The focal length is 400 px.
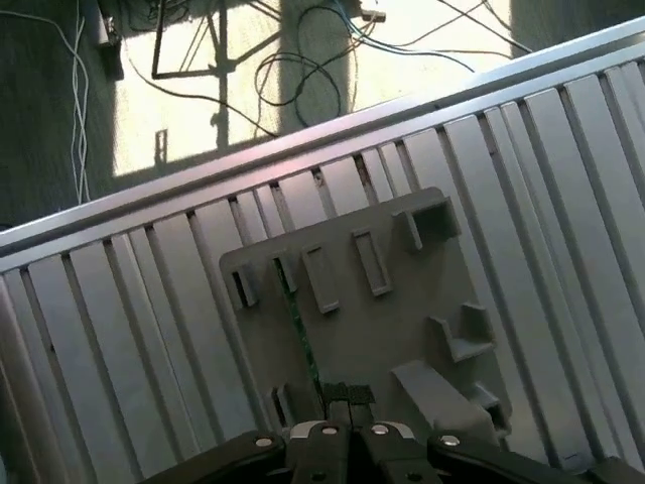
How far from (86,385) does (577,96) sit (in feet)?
1.698

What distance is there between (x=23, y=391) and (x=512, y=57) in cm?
139.7

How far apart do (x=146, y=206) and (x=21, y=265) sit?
123 millimetres

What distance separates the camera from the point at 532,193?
14.25 inches

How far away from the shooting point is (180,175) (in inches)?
14.10

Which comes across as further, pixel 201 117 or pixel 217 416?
pixel 201 117

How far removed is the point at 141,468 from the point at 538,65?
511 mm

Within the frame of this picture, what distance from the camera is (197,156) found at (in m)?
1.195

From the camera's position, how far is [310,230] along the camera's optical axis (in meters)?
0.351

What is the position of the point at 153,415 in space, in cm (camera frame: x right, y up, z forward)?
(-14.9, -14.9, 35.2)

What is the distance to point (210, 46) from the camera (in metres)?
1.198

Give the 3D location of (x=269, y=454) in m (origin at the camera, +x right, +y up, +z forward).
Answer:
(-0.013, -0.054, 0.104)

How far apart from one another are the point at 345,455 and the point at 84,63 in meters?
1.446

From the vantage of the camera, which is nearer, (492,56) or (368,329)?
(368,329)

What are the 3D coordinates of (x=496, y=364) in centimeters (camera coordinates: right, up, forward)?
(15.5, -10.3, 35.1)

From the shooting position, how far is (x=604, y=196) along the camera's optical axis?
0.362 m

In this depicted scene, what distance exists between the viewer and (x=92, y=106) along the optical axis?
3.924 ft

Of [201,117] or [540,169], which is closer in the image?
[540,169]

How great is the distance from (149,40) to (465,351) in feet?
4.242

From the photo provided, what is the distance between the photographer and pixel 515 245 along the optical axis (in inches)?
14.14

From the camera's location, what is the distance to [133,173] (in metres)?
1.193
